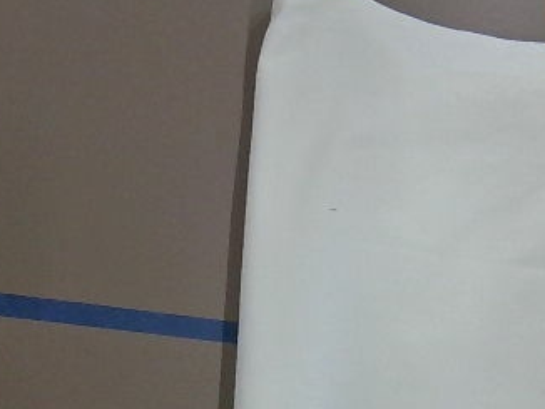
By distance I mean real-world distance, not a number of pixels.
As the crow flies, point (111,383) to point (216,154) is 0.119 meters.
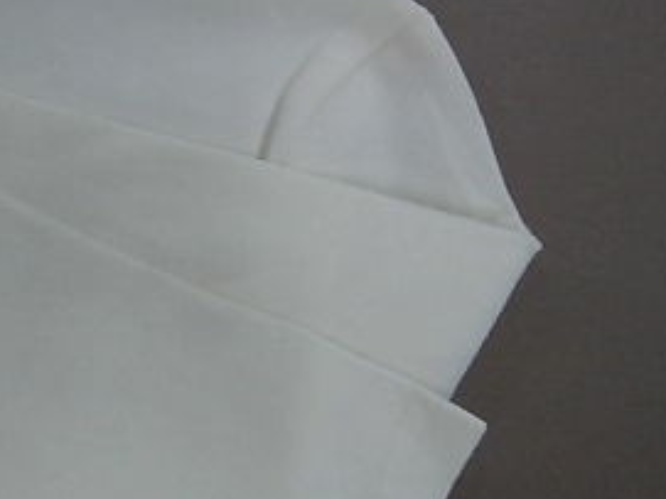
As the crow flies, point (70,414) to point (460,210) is 0.113 meters.
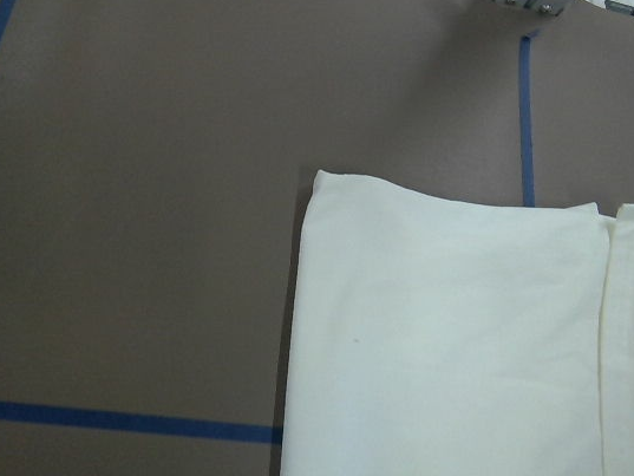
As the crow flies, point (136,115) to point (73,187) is 0.064 meters.
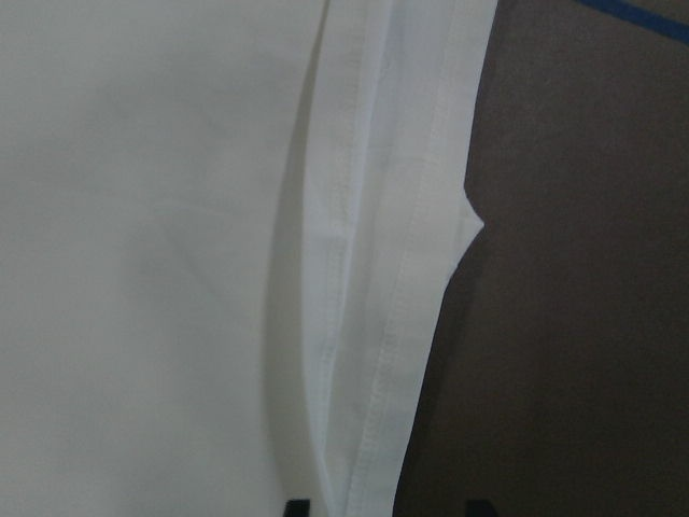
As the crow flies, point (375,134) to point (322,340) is 0.091 meters.
